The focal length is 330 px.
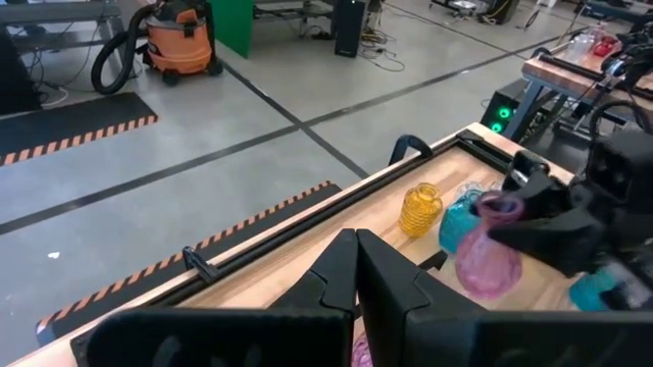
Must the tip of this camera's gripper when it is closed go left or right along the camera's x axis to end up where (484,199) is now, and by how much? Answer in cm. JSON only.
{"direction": "right", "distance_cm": 13.1}

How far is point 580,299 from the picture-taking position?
1.883 feet

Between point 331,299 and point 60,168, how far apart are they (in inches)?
92.11

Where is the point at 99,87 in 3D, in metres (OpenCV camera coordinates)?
(-1.713, -0.740, 2.445)

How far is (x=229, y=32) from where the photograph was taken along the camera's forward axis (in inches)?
131.45

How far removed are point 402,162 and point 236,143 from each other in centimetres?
166.7

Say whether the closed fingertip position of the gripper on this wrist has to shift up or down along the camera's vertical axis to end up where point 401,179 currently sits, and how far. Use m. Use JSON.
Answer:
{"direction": "up", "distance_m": 0.034}

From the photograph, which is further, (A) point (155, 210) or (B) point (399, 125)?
(B) point (399, 125)

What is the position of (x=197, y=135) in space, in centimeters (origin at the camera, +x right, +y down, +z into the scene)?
(-90.0, -35.0, 226.1)

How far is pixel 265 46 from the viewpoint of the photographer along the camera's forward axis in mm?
3614

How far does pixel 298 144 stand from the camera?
2344mm

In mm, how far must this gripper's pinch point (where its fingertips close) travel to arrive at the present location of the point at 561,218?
245

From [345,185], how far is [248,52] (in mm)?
2150

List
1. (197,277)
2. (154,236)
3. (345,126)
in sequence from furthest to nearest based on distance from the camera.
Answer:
(345,126) → (154,236) → (197,277)

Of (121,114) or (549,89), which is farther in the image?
(121,114)

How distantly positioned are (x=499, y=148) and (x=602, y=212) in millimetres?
729

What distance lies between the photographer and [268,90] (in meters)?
2.878

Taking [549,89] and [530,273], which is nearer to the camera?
[530,273]

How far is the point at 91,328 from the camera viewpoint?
0.433 m

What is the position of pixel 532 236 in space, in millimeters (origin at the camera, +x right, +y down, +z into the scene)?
(170, 42, 273)

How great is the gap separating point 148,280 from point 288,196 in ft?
2.716

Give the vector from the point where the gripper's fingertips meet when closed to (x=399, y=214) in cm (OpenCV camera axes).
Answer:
(13.9, 4.1, 58.8)

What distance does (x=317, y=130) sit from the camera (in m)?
2.510

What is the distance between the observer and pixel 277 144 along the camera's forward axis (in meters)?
2.308

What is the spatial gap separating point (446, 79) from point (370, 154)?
187.5 centimetres

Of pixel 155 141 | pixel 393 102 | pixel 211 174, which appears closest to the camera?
pixel 211 174

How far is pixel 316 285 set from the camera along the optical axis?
6.6 centimetres
